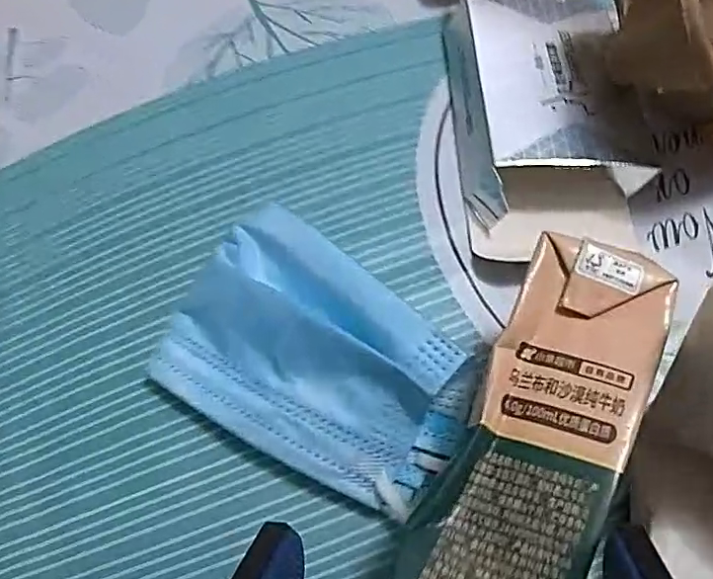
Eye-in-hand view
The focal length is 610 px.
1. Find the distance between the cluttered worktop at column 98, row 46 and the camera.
Somewhere near 24.1 cm.
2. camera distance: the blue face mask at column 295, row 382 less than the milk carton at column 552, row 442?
no
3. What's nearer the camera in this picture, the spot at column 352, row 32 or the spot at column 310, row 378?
The spot at column 310, row 378 is the nearer one.
